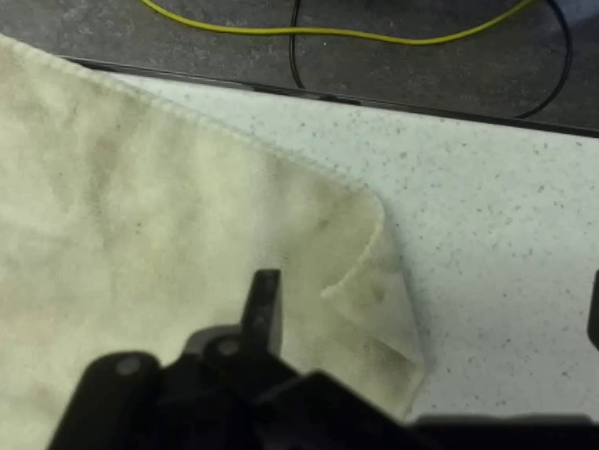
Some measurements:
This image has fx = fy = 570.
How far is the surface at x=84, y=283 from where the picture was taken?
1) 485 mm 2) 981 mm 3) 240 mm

3

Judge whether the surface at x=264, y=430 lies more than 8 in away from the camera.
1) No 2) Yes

1

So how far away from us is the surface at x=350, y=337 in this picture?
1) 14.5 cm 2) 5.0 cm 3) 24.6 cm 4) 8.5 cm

3

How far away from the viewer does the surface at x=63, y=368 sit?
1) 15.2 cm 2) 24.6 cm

2

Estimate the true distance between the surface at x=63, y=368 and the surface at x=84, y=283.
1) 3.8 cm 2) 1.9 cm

1

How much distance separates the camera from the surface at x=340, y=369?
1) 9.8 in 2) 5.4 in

1

